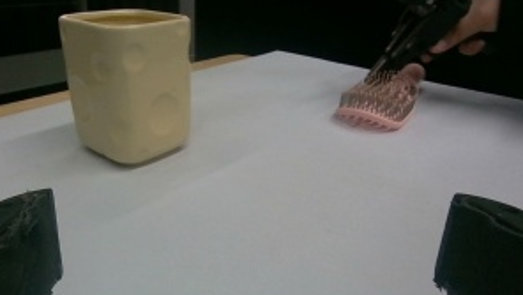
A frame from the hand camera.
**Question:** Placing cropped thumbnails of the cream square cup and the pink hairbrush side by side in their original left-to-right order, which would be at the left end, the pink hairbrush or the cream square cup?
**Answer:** the cream square cup

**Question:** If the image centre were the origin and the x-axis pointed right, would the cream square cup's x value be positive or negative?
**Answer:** negative

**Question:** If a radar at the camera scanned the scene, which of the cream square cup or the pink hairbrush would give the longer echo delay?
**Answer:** the pink hairbrush

